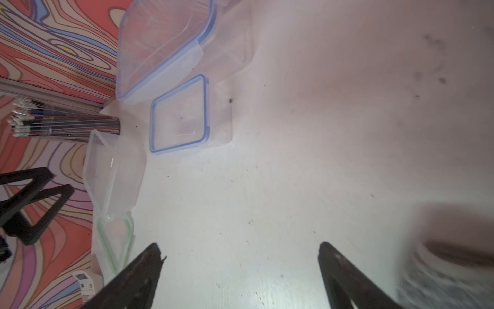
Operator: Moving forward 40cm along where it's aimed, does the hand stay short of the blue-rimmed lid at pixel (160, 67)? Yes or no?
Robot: No
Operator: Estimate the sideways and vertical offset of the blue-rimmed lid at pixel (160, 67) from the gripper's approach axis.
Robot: The gripper should go 10.1cm to the left and 8.2cm up.
